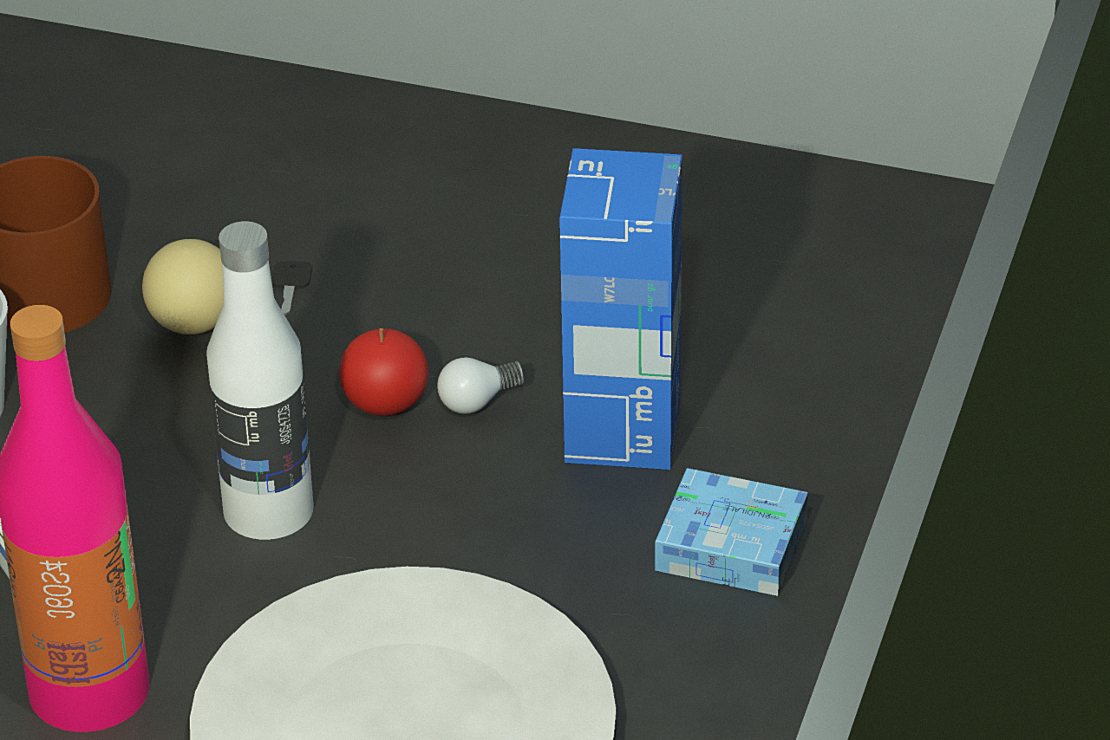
Q: As seen in the photo, which lies farther from the camera: the bottle at [68, 544] or the point at [94, 185]?
A: the point at [94, 185]
Q: Please tell me the depth of the box at [621, 307] as seen from the camera. Spell it out.
A: two hundred thirty-three centimetres
Q: Camera-wise, the point at [22, 373] or the point at [114, 272], which is closer?
A: the point at [22, 373]
